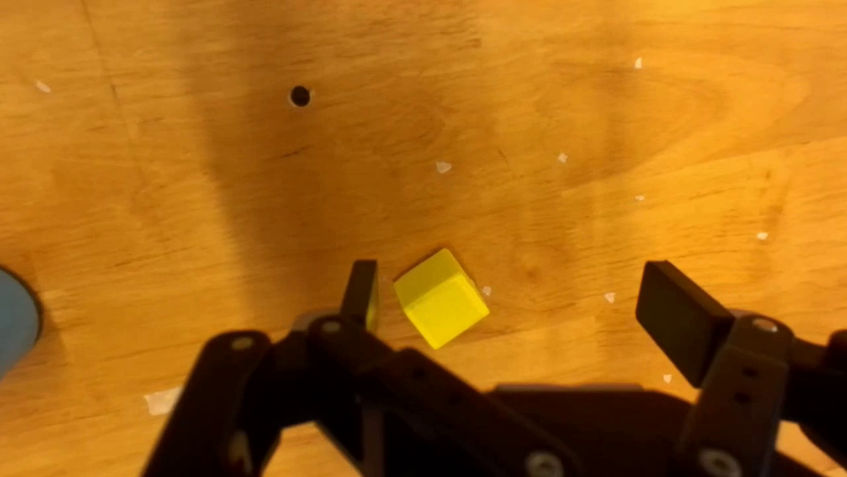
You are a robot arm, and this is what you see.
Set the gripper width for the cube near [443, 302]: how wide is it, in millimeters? It measures about 36 mm.
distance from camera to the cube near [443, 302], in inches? Approximately 9.4 in.
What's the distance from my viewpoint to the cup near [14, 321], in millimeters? Approximately 224 mm.
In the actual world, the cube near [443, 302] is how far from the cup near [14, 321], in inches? 7.8 in
